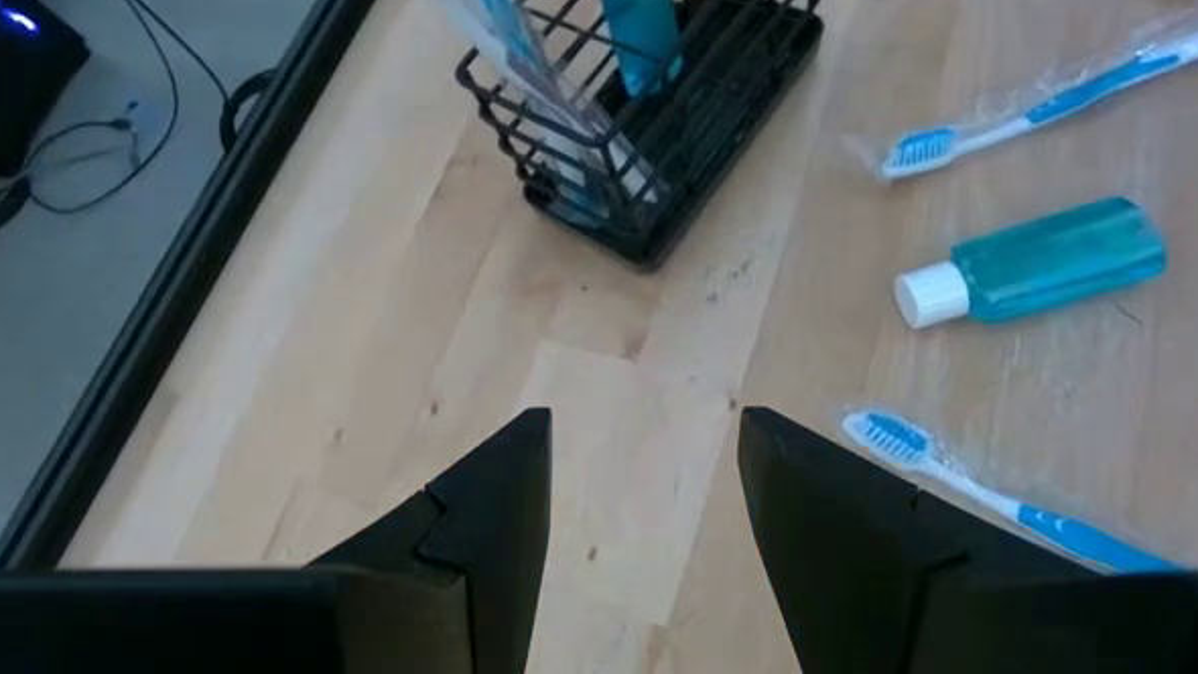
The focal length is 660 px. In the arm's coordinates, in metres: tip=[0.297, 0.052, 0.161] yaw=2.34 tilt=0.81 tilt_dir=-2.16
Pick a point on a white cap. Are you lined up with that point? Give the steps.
White cap: pixel (930, 291)
Where the gripper would land if it went straight down: (703, 539)
Error right in the image ≈ 0.095 m
Error up in the image ≈ 0.085 m
Image right, in the arm's axes = (cos(yaw), sin(yaw)) = (cos(2.34), sin(2.34)) = (-0.696, 0.718)
Image up, in the arm's axes = (-sin(yaw), cos(yaw)) = (-0.718, -0.696)
Move = error right × image right + error up × image up = 0.095 × (-0.696, 0.718) + 0.085 × (-0.718, -0.696) = (-0.127, 0.009) m
Goal = tip + move = (0.297, 0.052) + (-0.127, 0.009) = (0.170, 0.061) m
Length of the move = √((-0.127)² + 0.009²) = 0.127 m
Lined up (within 0.02 m)? 0.127 ≥ 0.02, so no
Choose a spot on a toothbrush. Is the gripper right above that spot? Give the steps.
Toothbrush: pixel (898, 443)
Where the gripper would land if it went straight down: (703, 539)
Error right in the image ≈ 0.074 m
Error up in the image ≈ 0.029 m
Image right, in the arm's axes = (cos(yaw), sin(yaw)) = (cos(2.34), sin(2.34)) = (-0.696, 0.718)
Image up, in the arm's axes = (-sin(yaw), cos(yaw)) = (-0.718, -0.696)
Move = error right × image right + error up × image up = 0.074 × (-0.696, 0.718) + 0.029 × (-0.718, -0.696) = (-0.072, 0.033) m
Goal = tip + move = (0.297, 0.052) + (-0.072, 0.033) = (0.225, 0.085) m
Length of the move = √((-0.072)² + 0.033²) = 0.079 m
Lined up (within 0.02 m)? 0.079 ≥ 0.02, so no
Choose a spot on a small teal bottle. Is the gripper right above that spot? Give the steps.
Small teal bottle: pixel (1085, 250)
Where the gripper would land if it went straight down: (703, 539)
Error right in the image ≈ 0.152 m
Error up in the image ≈ 0.097 m
Image right, in the arm's axes = (cos(yaw), sin(yaw)) = (cos(2.34), sin(2.34)) = (-0.696, 0.718)
Image up, in the arm's axes = (-sin(yaw), cos(yaw)) = (-0.718, -0.696)
Move = error right × image right + error up × image up = 0.152 × (-0.696, 0.718) + 0.097 × (-0.718, -0.696) = (-0.175, 0.042) m
Goal = tip + move = (0.297, 0.052) + (-0.175, 0.042) = (0.122, 0.094) m
Length of the move = √((-0.175)² + 0.042²) = 0.180 m
Lined up (within 0.02 m)? 0.180 ≥ 0.02, so no
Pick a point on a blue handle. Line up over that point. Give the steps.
Blue handle: pixel (1138, 68)
Where the gripper would land if it went straight down: (703, 539)
Error right in the image ≈ 0.199 m
Error up in the image ≈ 0.183 m
Image right, in the arm's axes = (cos(yaw), sin(yaw)) = (cos(2.34), sin(2.34)) = (-0.696, 0.718)
Image up, in the arm's axes = (-sin(yaw), cos(yaw)) = (-0.718, -0.696)
Move = error right × image right + error up × image up = 0.199 × (-0.696, 0.718) + 0.183 × (-0.718, -0.696) = (-0.270, 0.016) m
Goal = tip + move = (0.297, 0.052) + (-0.270, 0.016) = (0.027, 0.068) m
Length of the move = √((-0.270)² + 0.016²) = 0.270 m
Lined up to begin with (within 0.02 m)? 0.270 ≥ 0.02, so no
